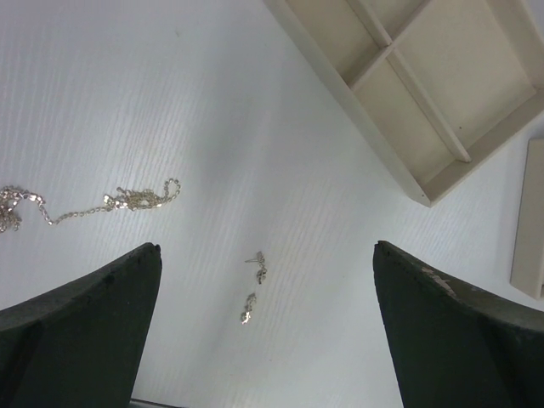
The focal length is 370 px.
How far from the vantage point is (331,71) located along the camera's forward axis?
24.8cm

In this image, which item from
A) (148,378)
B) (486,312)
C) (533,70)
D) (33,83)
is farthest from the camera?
(148,378)

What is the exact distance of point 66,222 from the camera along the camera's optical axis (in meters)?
0.27

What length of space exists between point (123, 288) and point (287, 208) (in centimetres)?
18.7

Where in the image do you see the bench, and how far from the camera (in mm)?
(116, 85), 250 mm

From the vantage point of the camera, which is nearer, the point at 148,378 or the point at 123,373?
the point at 123,373

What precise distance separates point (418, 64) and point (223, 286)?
226 millimetres

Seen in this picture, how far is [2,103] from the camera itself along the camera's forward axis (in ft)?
0.80

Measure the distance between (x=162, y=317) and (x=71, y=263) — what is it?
0.08 m

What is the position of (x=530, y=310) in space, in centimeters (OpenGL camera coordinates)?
(5.7, -2.3, -8.0)

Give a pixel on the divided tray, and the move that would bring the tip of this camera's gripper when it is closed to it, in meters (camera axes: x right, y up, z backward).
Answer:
[431, 85], offset (0.122, 0.108, -0.125)

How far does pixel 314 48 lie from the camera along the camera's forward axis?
9.51 inches

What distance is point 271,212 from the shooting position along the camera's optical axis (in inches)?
11.26

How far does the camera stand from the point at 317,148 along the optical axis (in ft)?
0.91

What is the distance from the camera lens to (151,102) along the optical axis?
255 mm

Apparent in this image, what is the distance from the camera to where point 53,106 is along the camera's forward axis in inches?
9.75

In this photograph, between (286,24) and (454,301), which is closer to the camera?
(454,301)

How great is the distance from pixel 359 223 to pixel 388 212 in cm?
2.5

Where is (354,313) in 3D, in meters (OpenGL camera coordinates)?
(0.071, -0.095, -0.318)
